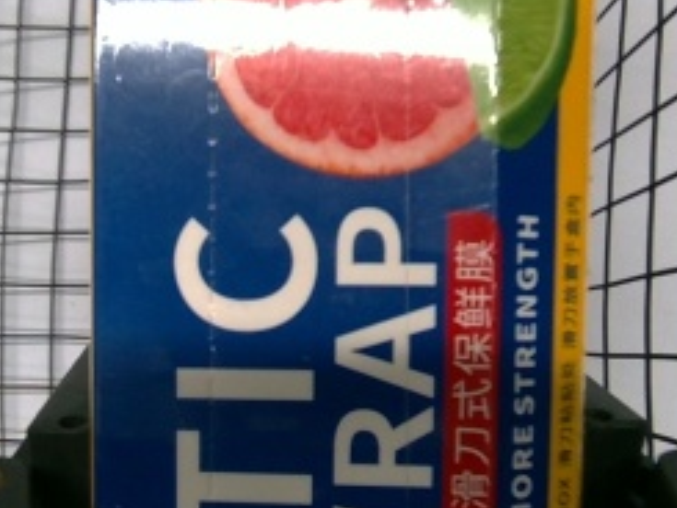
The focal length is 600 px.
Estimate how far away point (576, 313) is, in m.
0.057
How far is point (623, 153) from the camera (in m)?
0.137
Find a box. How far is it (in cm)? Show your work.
Location: (324, 335)
Edge pixels: (92, 323), (584, 323)
Apparent size = 584 − 92 = 492 px
Actual size ≈ 4.7 cm
Depth = focal length × actual size ÷ apparent size = 600 × 4.7 ÷ 492 = 5.7 cm
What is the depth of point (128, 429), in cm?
5.8
